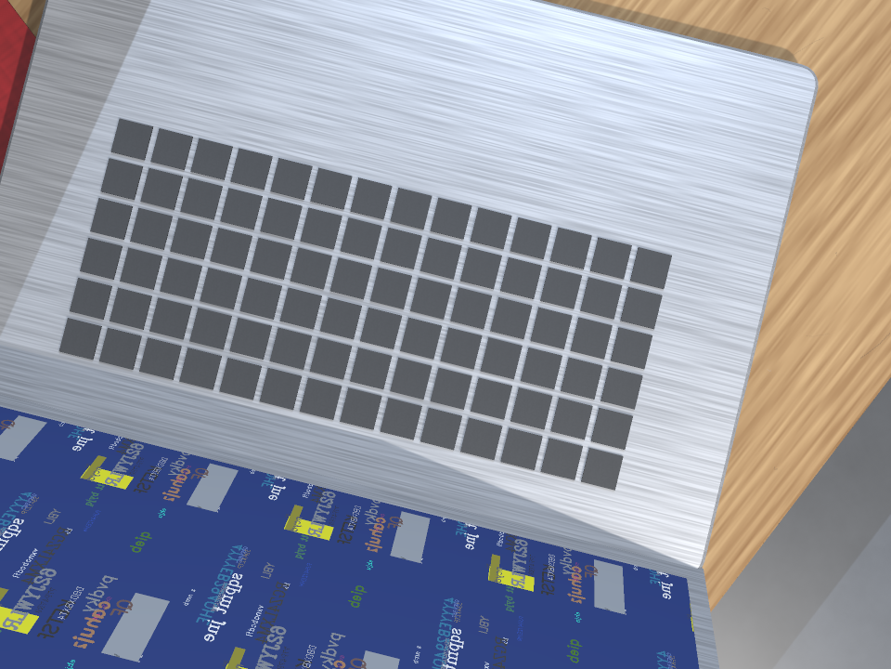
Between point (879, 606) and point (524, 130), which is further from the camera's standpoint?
point (879, 606)

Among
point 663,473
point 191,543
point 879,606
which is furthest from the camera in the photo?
point 879,606

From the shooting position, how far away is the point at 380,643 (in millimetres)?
400

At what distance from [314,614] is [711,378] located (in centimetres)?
21.0

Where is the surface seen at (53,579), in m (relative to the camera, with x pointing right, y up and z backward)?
(-0.145, -0.091, -0.393)

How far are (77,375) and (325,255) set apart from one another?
12.7 centimetres

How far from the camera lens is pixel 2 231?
489 millimetres

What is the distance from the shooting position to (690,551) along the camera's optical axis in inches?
19.08

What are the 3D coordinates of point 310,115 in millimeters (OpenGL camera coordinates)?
(-63, 101, -491)

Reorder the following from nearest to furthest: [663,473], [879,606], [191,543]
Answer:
[191,543], [663,473], [879,606]

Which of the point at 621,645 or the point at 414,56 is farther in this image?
the point at 414,56

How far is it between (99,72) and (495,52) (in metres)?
0.184

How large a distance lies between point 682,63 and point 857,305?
141 mm

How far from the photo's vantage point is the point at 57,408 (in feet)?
1.597

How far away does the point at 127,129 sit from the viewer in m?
0.489

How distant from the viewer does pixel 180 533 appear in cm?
42.9

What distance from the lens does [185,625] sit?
38.6cm

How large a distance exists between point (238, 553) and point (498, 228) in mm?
185

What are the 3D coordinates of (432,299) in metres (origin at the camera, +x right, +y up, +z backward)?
(-0.006, 0.016, -0.487)

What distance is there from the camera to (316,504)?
465mm

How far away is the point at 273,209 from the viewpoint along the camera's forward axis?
48.8 cm

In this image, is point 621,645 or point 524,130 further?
point 524,130

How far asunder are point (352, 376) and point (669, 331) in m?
0.148
